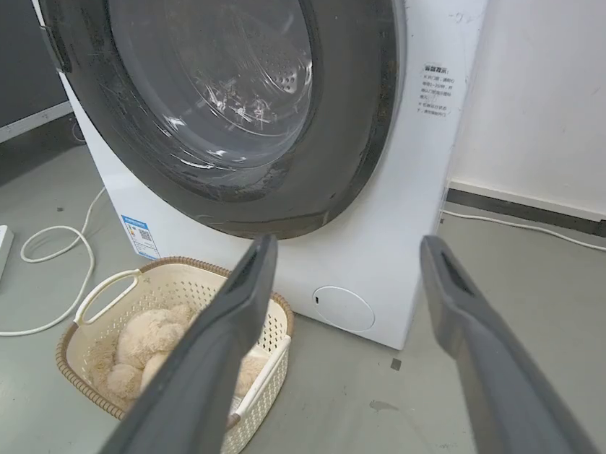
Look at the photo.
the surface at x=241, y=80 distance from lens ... 48 centimetres
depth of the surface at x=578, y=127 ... 72 centimetres
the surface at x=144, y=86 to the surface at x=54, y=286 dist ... 53 centimetres
